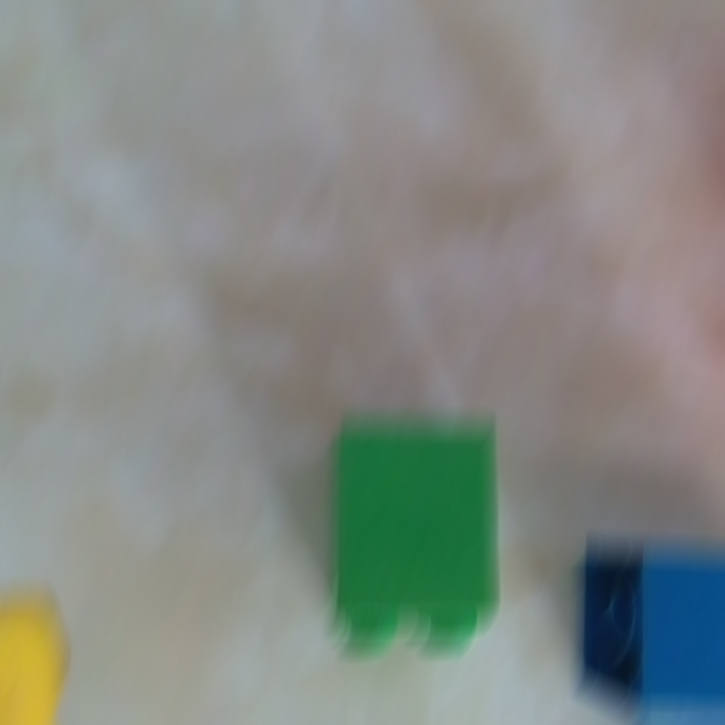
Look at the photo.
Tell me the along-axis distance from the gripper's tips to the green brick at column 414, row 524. 45 mm
